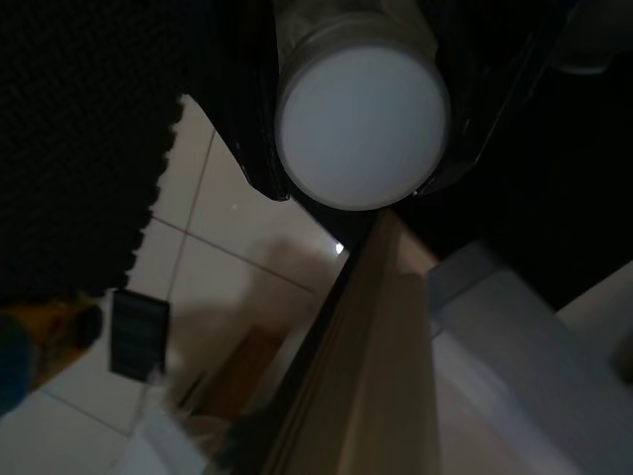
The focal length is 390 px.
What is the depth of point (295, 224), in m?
0.760
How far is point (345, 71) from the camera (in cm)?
6.4
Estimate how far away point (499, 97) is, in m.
0.071
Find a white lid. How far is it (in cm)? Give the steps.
Location: (363, 113)
Edges: (277, 127), (446, 127)
Size in pixels = 446 - 277 = 169 px
Physical size ≈ 3.1 cm
Distance = focal length · physical size / size in pixels = 390 · 3.1 / 169 = 7.2 cm
